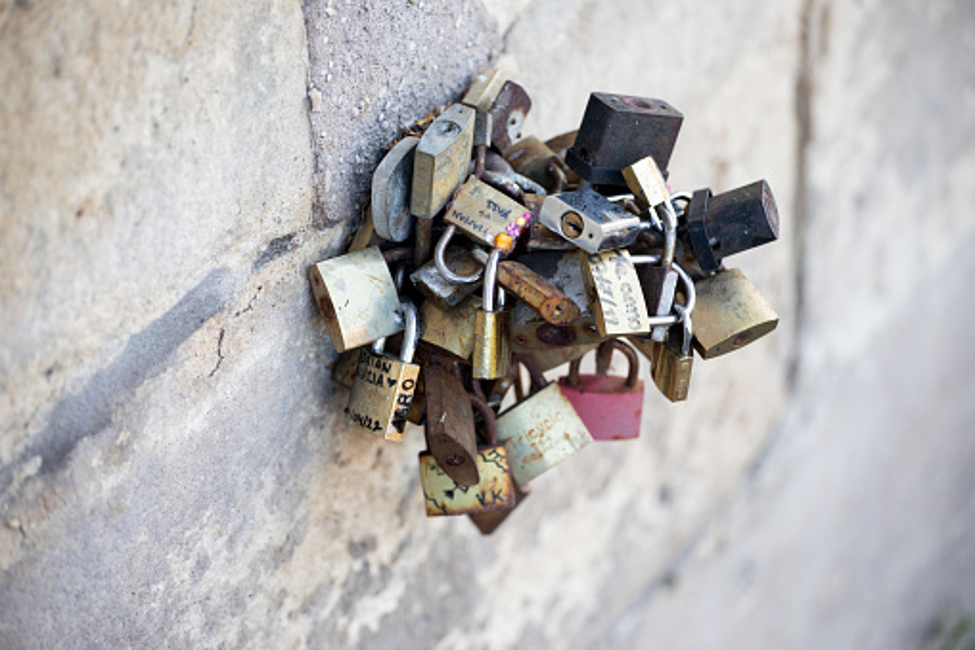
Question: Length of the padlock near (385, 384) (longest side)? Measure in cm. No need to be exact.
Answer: approximately 6 centimeters

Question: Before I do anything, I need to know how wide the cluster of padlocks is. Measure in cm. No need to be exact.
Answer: approximately 22 centimeters

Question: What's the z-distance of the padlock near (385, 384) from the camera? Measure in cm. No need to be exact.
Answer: approximately 60 centimeters

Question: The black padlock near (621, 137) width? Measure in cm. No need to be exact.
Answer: approximately 5 centimeters

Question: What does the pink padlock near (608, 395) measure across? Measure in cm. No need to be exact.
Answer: approximately 4 centimeters

